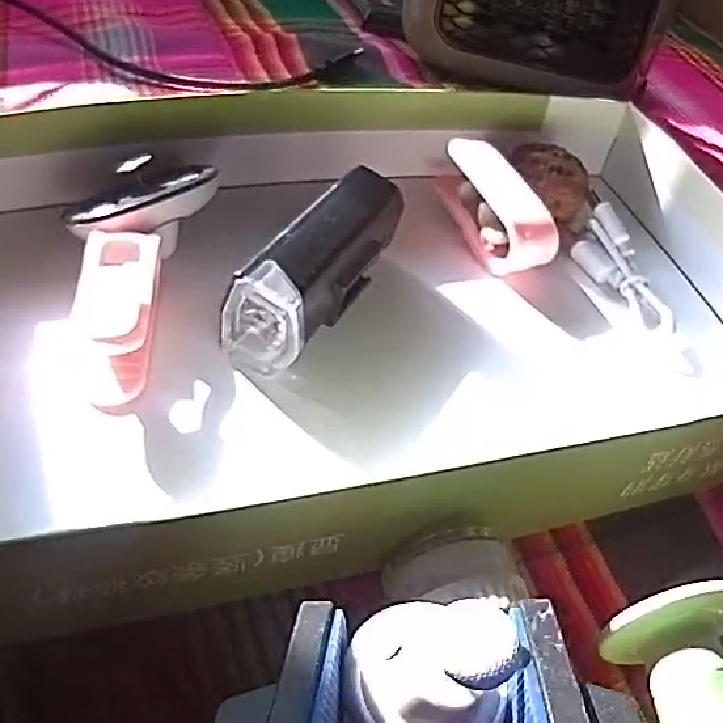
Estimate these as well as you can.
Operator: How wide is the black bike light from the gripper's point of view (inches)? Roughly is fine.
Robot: about 1 inch
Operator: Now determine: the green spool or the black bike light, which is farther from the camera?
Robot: the black bike light
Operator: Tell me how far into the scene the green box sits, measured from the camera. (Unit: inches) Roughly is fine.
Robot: about 5 inches
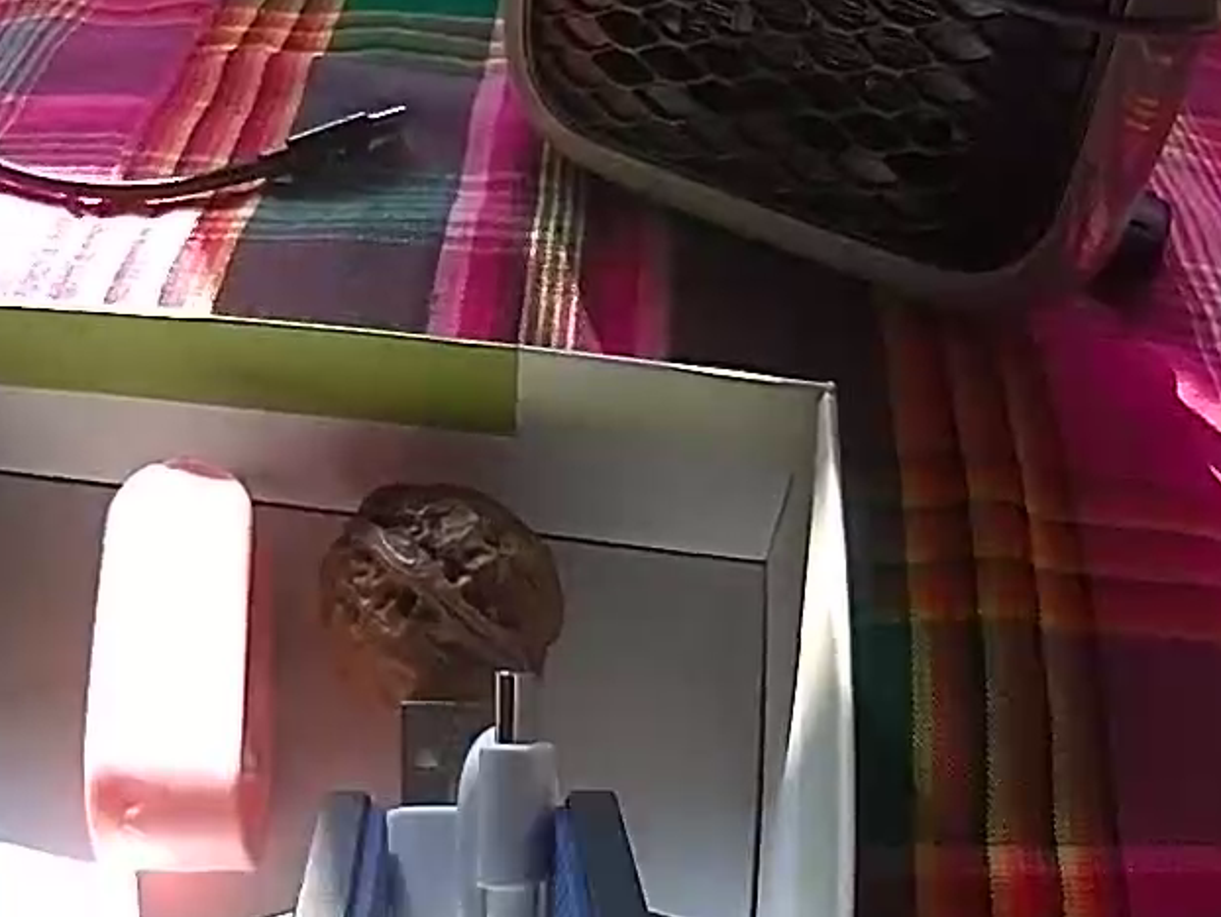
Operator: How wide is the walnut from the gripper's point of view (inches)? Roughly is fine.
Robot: about 1 inch
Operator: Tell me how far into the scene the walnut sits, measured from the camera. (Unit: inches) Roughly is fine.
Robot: about 5 inches
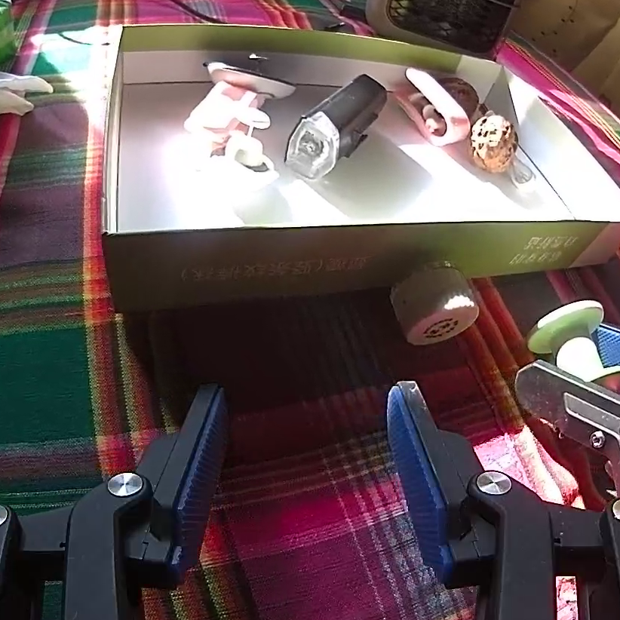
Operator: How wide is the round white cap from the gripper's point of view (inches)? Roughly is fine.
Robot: about 1 inch
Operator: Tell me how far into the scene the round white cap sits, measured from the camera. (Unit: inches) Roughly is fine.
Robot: about 6 inches
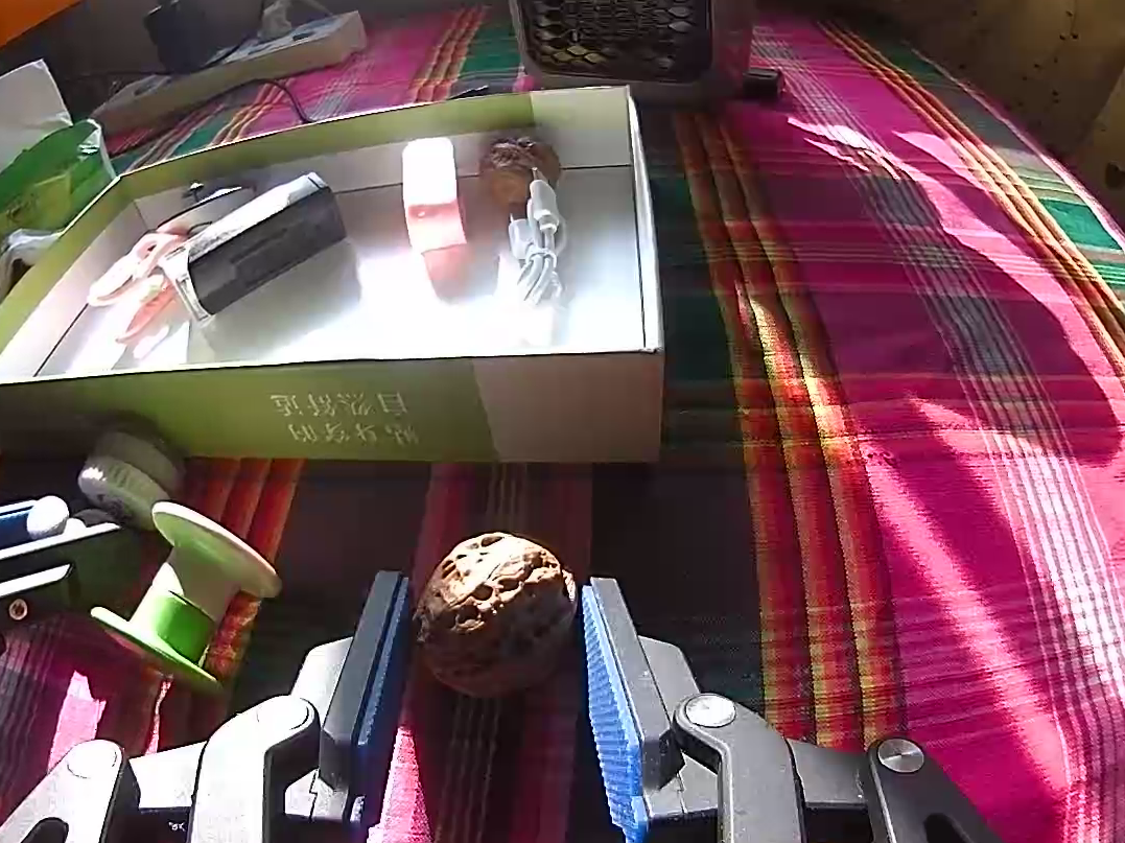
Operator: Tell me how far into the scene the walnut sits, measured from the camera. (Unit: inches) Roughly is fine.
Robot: about 4 inches
